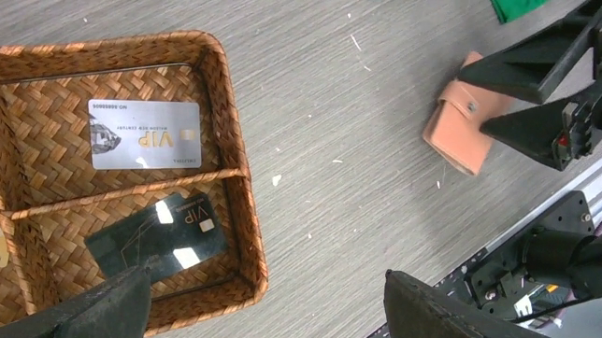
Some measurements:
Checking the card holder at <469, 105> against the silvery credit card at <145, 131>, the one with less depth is the silvery credit card.
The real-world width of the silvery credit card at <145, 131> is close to 5.4 centimetres.
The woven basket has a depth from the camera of 29.6 centimetres.
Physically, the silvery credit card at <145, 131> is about 8.4 centimetres in length.
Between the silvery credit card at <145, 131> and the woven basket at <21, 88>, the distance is 9.2 centimetres.
